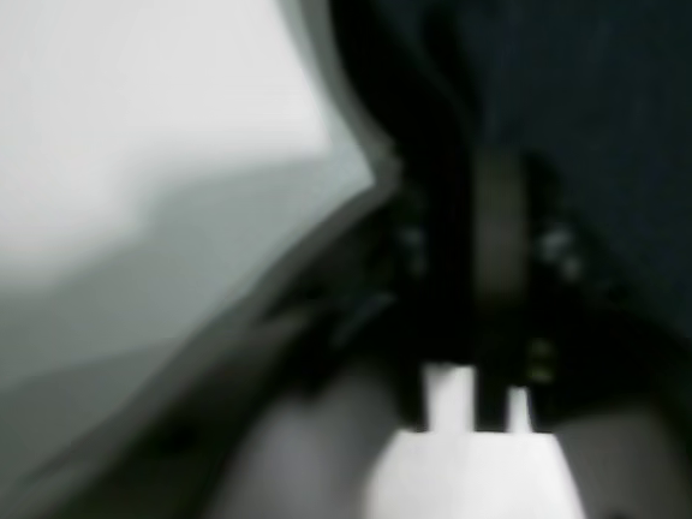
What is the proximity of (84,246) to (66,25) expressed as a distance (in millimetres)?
38

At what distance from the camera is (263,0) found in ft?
0.401

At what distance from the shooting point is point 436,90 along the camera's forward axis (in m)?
0.114

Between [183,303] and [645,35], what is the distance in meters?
0.099

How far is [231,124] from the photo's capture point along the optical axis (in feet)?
0.397

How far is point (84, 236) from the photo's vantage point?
0.118 metres

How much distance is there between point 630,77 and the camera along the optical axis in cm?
11.8

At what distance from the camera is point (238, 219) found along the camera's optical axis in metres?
0.121

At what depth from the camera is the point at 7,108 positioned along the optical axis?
0.117m

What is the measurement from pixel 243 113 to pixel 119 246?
0.031 m

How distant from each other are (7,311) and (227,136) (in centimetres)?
4.4

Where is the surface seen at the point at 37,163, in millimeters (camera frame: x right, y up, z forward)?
(-49, 16, 117)

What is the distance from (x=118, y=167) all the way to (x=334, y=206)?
0.037m

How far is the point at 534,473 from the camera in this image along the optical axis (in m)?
0.125

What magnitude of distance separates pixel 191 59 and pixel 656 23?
3.49 inches

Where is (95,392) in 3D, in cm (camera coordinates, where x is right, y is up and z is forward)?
(-3.9, -2.1, 11.7)

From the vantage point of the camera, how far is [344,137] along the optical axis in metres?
0.121

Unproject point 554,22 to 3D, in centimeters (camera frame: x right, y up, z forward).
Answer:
(3.9, 4.5, 11.6)
